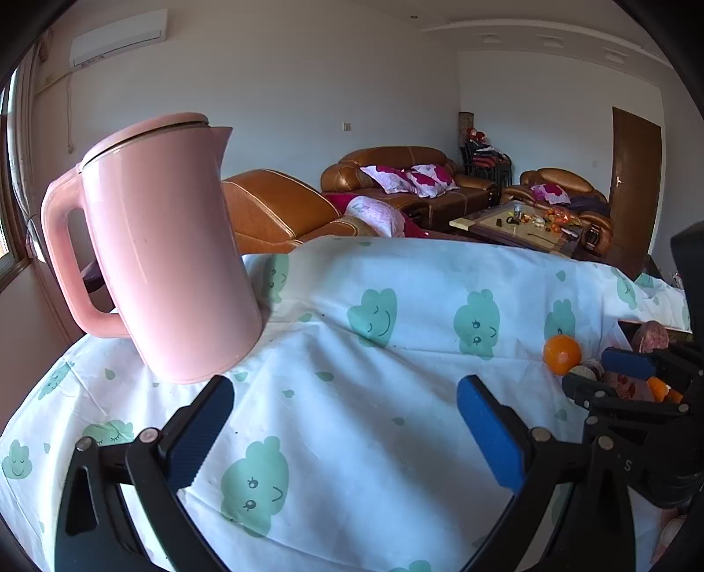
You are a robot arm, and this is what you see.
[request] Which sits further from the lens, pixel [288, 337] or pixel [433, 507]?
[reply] Pixel [288, 337]
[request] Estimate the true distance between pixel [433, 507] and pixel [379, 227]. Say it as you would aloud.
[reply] One hundred seventeen centimetres
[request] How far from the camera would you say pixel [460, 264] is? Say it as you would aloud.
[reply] Twenty-four centimetres
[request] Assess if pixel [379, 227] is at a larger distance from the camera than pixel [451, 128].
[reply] No
